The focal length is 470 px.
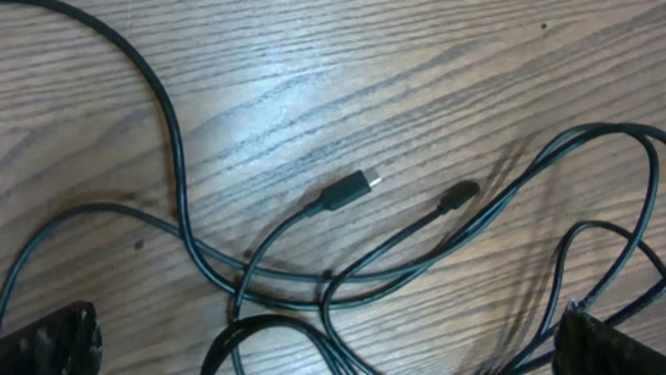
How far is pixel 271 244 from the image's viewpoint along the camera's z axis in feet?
0.830

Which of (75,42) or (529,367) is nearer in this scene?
(75,42)

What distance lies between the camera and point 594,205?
1.001 ft

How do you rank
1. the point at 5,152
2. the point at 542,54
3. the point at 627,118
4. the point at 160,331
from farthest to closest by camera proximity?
1. the point at 627,118
2. the point at 542,54
3. the point at 160,331
4. the point at 5,152

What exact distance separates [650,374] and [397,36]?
223 millimetres

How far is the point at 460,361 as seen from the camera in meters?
0.288

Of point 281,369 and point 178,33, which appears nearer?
point 178,33

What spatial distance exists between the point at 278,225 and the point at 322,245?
27 millimetres

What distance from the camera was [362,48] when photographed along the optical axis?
0.257 metres

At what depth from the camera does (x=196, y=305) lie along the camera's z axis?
24.6 cm

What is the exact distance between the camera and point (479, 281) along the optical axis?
0.287 meters

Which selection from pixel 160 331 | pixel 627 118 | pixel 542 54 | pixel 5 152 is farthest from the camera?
pixel 627 118

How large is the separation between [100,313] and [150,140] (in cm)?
8.9

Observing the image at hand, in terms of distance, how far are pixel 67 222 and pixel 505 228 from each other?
0.243 metres

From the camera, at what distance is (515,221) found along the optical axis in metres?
0.291

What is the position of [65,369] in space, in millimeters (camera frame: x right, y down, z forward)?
(-47, 32, 84)

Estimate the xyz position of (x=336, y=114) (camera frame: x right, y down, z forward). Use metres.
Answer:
(0.002, -0.040, 0.257)

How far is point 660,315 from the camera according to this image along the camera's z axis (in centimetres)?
32.6

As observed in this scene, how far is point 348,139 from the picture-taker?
0.259 meters

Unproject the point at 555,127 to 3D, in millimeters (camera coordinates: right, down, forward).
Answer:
(141, -38, 293)

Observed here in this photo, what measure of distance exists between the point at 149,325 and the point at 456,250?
17.3cm

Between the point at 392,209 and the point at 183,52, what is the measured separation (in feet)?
0.462

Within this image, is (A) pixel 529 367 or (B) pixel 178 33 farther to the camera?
(A) pixel 529 367
